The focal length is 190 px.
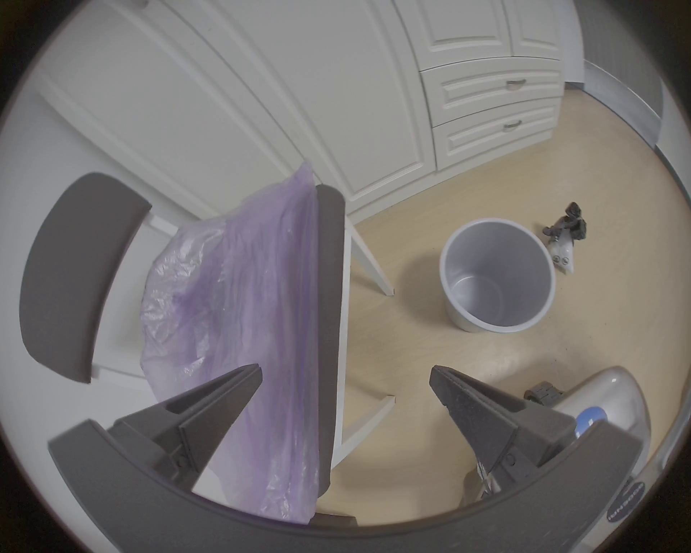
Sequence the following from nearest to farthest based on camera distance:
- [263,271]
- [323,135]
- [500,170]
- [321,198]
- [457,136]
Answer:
[263,271]
[321,198]
[323,135]
[457,136]
[500,170]

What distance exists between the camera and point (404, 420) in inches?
16.99

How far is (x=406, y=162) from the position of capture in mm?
565

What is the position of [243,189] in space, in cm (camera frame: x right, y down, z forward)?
(-31.3, -27.0, 49.7)

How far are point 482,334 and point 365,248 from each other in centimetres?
40.9

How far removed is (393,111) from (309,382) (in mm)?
637

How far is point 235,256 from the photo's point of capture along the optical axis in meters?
0.177

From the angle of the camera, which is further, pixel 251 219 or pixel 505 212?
pixel 505 212

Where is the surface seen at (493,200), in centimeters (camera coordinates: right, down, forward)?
(55.5, -28.8, 55.4)

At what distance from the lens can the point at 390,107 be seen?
395 mm

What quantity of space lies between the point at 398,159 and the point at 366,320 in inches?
21.67

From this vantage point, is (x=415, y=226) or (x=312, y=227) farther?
(x=415, y=226)

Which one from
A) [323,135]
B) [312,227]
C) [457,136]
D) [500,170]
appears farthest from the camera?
[500,170]

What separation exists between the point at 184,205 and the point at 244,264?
544 millimetres

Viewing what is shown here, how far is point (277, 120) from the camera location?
0.366 meters

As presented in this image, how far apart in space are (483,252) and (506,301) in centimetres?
16.4

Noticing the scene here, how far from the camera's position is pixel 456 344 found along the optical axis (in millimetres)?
457

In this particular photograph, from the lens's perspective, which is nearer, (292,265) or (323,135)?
(292,265)

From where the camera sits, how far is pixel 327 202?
220 mm

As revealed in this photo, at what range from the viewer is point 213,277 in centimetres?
17.8

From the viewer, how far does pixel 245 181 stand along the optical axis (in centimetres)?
47.9

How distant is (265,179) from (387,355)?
0.644 meters

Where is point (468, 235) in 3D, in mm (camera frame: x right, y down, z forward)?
(265, -90, 352)
